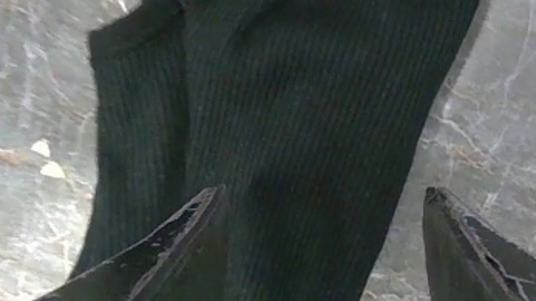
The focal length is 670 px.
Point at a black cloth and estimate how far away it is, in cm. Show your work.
Pixel: (275, 60)
Opposite edges: (142, 0), (428, 114)
Span in the image = √((428 - 142)² + (114 - 0)²) = 308 px
Physical span ≈ 7.5 cm
Depth = focal length × physical span / span in the image = 670 × 7.5 / 308 = 16.3 cm
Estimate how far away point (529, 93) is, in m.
0.169
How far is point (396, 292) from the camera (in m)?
0.180
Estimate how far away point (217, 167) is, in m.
0.162
